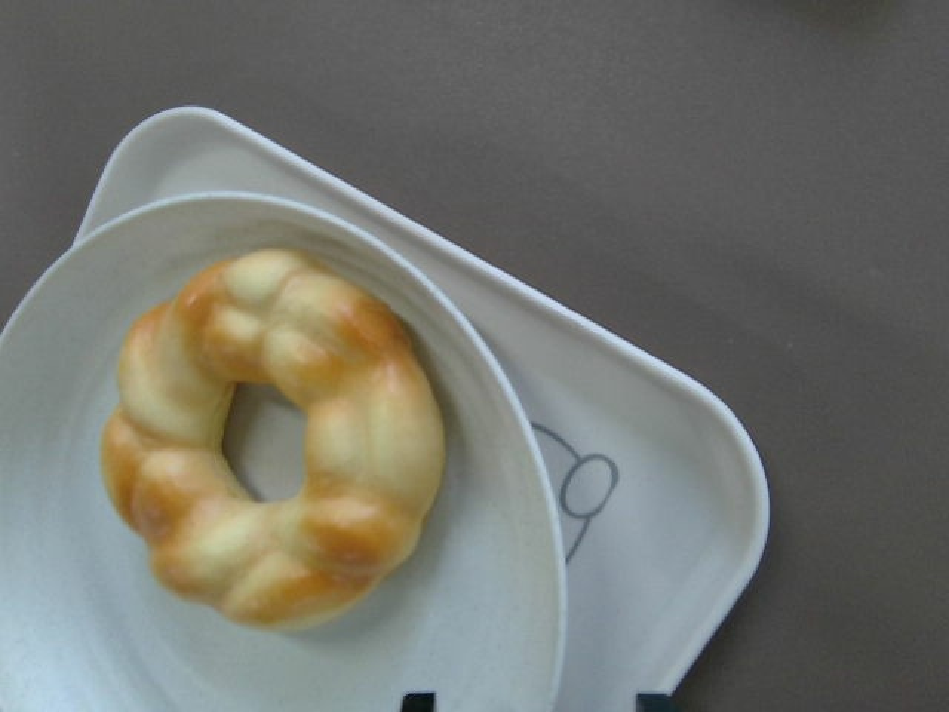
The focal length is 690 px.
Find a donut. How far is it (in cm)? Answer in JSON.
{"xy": [261, 318], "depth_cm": 18.4}
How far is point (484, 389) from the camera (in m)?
0.180
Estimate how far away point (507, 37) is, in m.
0.189
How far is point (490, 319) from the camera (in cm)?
18.9
